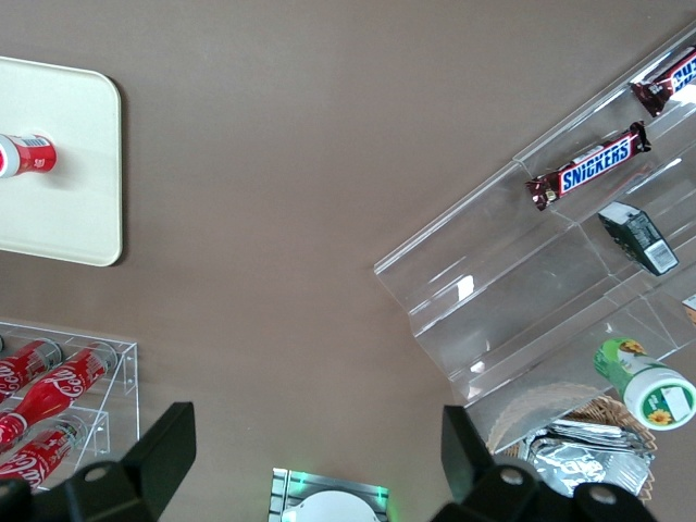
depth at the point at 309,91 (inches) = 20.8
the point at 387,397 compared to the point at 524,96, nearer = point at 524,96
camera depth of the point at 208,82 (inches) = 20.8
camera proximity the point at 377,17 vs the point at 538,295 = point at 377,17
